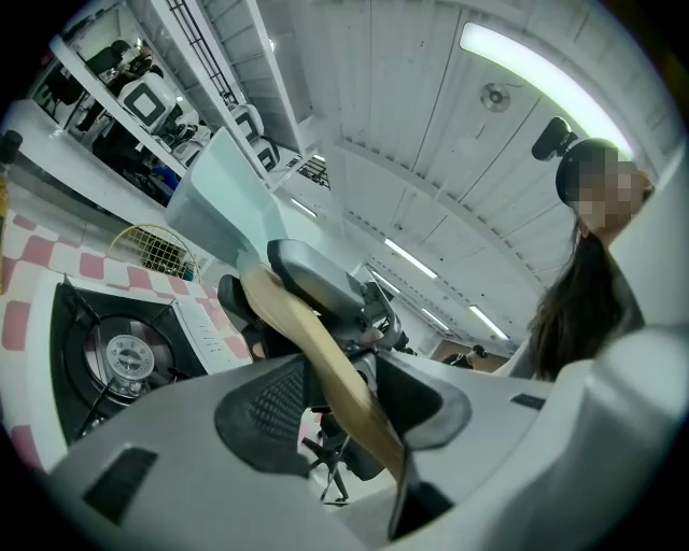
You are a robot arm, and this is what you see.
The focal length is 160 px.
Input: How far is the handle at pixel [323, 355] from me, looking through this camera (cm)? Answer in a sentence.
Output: The handle at pixel [323, 355] sits 8.0 centimetres from the camera.
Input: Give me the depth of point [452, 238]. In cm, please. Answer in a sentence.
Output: Point [452, 238] has a depth from the camera of 229.7 centimetres.
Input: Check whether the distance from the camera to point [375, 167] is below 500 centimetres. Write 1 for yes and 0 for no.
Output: 1
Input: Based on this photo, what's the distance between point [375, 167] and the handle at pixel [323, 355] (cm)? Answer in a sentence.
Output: The straight-line distance between point [375, 167] and the handle at pixel [323, 355] is 247.0 centimetres.
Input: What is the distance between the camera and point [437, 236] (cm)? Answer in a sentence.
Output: Point [437, 236] has a depth from the camera of 252.6 centimetres.
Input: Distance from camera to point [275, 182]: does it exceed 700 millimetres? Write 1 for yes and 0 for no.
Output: 1
